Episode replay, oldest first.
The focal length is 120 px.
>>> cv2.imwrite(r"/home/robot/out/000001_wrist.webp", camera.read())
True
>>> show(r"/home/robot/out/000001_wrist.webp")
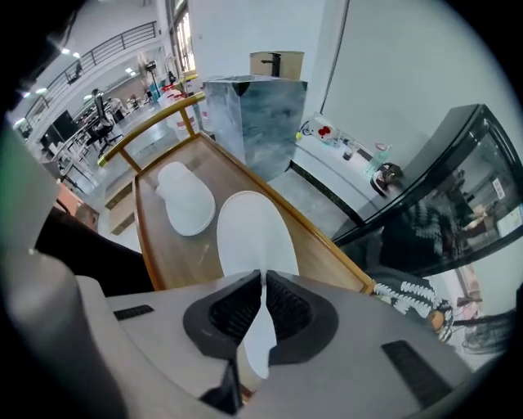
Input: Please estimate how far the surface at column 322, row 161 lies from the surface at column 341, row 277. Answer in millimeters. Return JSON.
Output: {"value_mm": 964}
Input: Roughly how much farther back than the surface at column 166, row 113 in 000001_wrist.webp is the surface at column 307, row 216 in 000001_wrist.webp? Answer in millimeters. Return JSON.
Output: {"value_mm": 749}
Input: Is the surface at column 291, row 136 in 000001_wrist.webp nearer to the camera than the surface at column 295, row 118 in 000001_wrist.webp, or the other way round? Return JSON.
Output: {"value": "surface at column 295, row 118 in 000001_wrist.webp"}
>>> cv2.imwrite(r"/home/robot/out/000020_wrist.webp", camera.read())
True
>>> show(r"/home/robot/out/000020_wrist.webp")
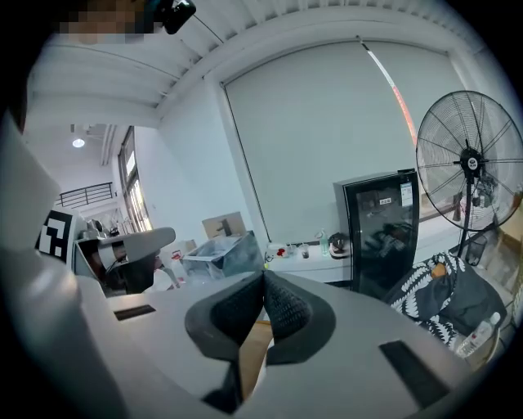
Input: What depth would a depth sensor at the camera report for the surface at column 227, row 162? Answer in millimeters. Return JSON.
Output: {"value_mm": 1135}
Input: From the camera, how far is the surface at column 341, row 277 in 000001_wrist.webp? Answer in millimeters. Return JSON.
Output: {"value_mm": 179}
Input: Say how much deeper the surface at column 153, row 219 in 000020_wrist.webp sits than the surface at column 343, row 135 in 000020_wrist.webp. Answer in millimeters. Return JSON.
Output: {"value_mm": 1111}
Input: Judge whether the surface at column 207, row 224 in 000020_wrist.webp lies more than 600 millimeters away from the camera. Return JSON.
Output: {"value": true}
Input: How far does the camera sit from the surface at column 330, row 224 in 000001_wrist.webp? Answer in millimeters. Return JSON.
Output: {"value_mm": 966}
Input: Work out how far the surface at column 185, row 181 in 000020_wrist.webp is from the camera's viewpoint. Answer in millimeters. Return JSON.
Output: {"value_mm": 1412}
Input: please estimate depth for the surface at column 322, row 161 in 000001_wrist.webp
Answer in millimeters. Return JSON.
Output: {"value_mm": 916}
